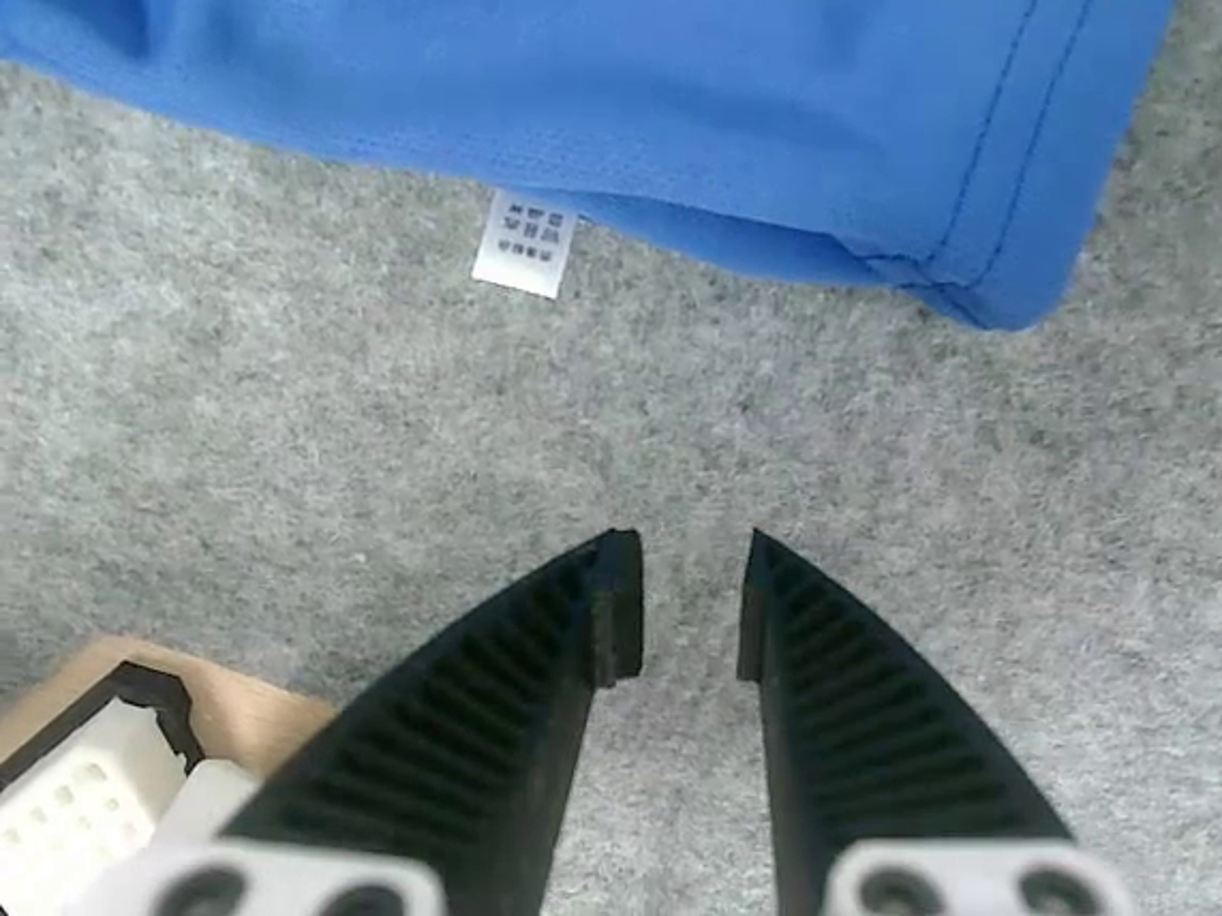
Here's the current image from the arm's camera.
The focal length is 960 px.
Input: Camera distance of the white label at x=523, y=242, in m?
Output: 0.149
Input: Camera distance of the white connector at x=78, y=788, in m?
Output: 0.217
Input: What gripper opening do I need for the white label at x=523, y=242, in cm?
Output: 1.3
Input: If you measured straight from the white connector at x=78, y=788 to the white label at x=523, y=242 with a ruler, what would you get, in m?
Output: 0.173
